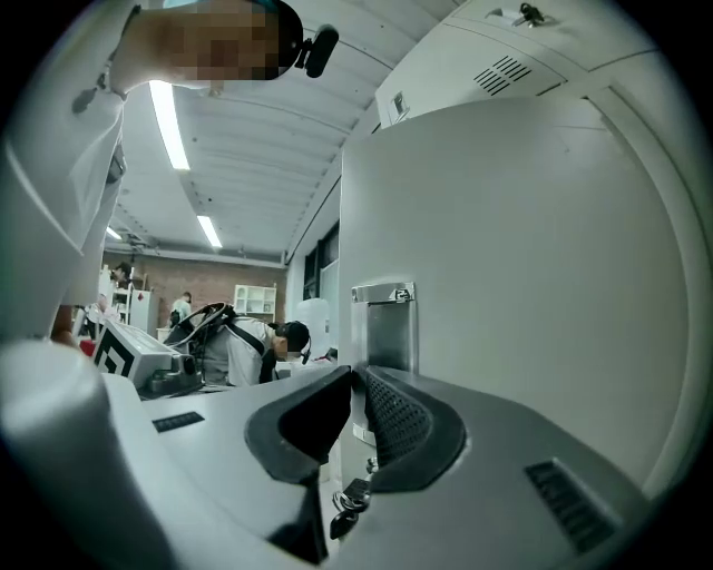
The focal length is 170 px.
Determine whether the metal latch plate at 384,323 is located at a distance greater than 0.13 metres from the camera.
no

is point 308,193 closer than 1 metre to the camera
no

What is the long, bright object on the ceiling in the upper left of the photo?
A ceiling light

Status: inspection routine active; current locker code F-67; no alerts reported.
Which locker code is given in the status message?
The locker code given is F-67.

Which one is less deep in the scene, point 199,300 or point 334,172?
point 334,172

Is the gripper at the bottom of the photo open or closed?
The gripper appears to be closed, or very nearly so, with its tips together.

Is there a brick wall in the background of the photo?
Yes, there is.

